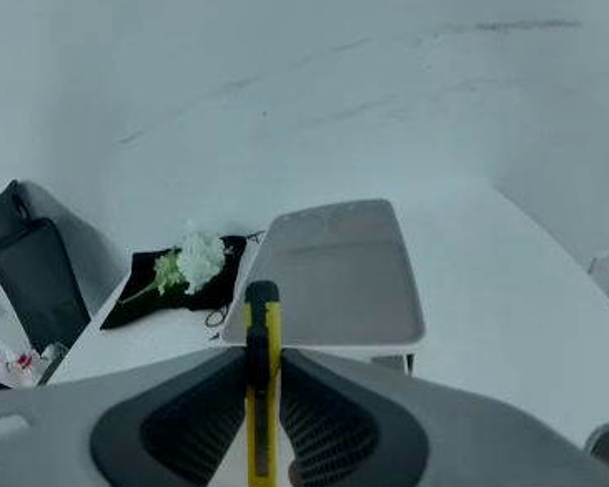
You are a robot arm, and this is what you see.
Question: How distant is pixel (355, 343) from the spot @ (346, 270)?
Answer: approx. 9.6 centimetres

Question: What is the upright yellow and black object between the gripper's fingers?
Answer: It looks like a utility knife.

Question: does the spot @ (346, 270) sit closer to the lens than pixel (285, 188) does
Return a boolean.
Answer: true

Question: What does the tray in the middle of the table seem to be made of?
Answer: It seems to be made of plastic.

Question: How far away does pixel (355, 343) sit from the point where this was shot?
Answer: approx. 21.5 centimetres

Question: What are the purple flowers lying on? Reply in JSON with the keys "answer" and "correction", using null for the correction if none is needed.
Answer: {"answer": "a black cloth", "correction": "The flowers are white, not purple."}

